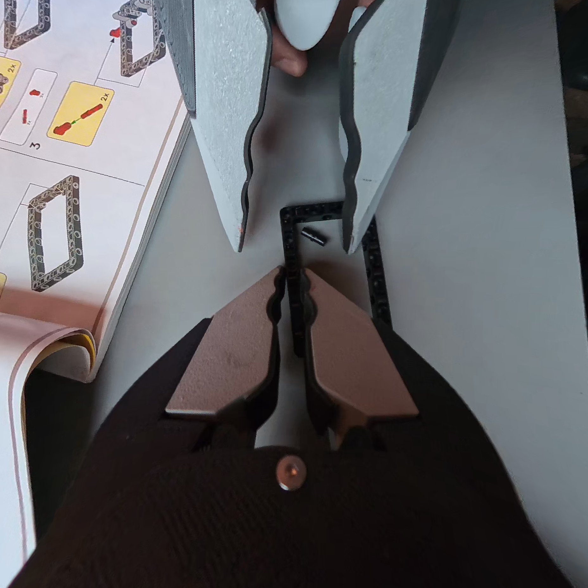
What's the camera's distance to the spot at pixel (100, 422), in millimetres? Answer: Approximately 142 millimetres
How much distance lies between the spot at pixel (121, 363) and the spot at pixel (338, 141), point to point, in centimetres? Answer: Approximately 19.0 centimetres
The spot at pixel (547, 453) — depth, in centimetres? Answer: Approximately 14.0 centimetres
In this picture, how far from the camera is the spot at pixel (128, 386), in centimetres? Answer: Approximately 14.5 centimetres
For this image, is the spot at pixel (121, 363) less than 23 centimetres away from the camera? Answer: Yes
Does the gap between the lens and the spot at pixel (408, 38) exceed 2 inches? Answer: Yes
